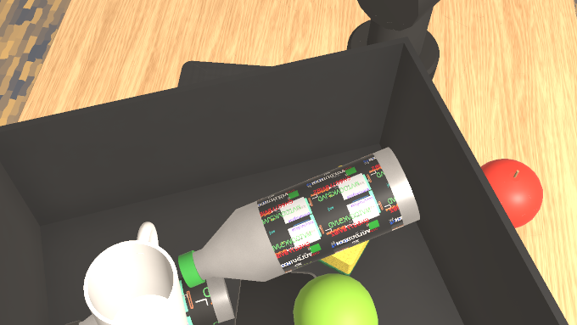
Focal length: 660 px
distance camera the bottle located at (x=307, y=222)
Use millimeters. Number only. 544
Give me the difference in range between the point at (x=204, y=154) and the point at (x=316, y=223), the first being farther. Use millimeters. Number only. 132
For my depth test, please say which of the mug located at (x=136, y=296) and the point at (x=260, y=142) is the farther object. point at (x=260, y=142)
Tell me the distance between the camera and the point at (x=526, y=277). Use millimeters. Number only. 506
